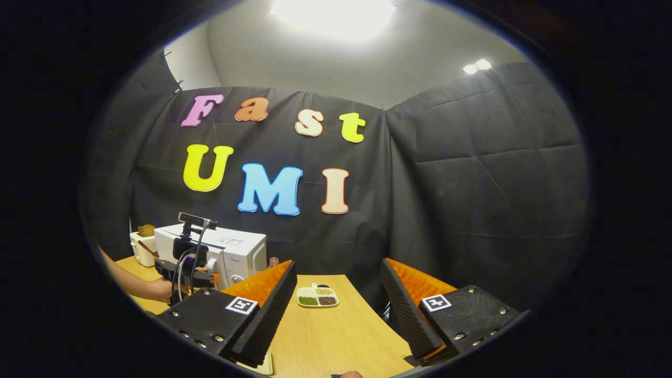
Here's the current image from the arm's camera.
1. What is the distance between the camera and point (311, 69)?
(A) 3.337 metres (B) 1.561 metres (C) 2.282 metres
B
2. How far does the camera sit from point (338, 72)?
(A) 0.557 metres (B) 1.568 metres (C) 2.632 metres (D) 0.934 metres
B
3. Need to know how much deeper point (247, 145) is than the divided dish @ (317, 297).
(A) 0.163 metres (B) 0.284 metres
B
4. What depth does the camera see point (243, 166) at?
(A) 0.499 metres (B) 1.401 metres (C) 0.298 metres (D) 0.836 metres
D
